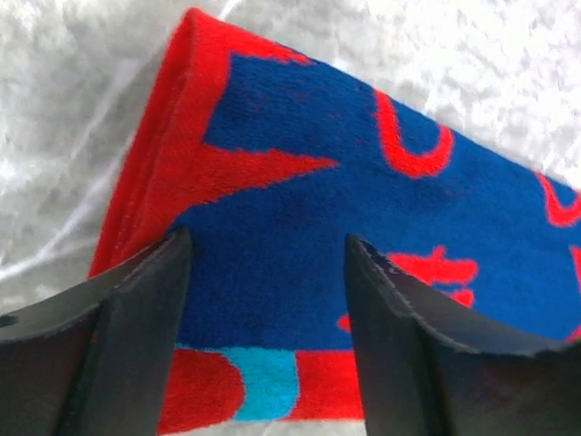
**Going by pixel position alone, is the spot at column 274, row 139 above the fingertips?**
Yes.

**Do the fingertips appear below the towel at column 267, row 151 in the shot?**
Yes.

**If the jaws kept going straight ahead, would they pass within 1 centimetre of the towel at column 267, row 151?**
No.

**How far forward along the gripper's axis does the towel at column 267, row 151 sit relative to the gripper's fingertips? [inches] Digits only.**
0.8

